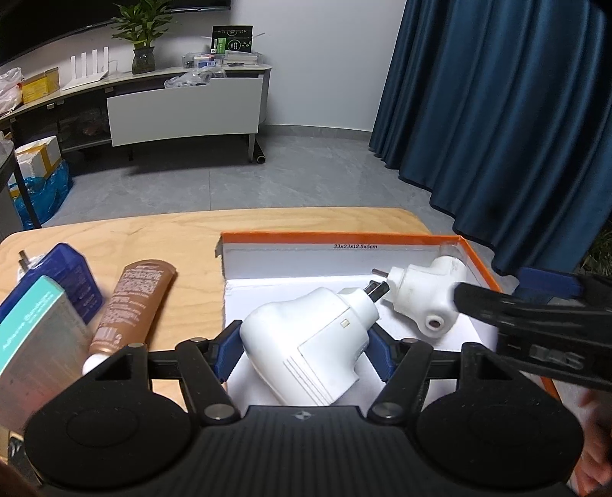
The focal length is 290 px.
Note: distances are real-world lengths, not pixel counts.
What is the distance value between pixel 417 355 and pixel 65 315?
0.19 m

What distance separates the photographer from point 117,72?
957 millimetres

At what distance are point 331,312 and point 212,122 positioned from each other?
42.89 inches

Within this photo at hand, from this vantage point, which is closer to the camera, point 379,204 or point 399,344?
point 399,344

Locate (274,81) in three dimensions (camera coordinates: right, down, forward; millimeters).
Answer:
(-170, -1001, 1336)

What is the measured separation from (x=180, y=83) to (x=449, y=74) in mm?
1148

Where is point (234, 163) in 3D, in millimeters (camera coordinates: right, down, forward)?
(-330, -460, 1243)

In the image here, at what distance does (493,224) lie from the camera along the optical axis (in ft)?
3.31

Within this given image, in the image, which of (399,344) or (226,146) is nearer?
(399,344)

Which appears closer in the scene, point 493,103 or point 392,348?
point 392,348

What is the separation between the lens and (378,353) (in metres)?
0.12

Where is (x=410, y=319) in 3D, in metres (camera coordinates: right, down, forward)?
(0.090, 0.049, 0.229)

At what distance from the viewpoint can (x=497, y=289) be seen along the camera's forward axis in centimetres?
21.0

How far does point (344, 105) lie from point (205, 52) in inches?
34.37

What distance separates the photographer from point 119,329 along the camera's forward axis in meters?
0.15

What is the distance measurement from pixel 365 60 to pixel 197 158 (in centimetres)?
109.4

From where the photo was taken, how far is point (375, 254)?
243mm

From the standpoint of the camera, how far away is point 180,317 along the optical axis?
205 millimetres

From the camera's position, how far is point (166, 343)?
0.611 ft

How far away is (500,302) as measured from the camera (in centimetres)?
11.3

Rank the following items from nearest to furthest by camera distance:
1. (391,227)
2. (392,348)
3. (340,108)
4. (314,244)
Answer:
1. (392,348)
2. (314,244)
3. (391,227)
4. (340,108)

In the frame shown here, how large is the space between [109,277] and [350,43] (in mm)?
1643

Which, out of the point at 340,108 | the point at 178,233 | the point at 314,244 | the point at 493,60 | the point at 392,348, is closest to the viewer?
the point at 392,348
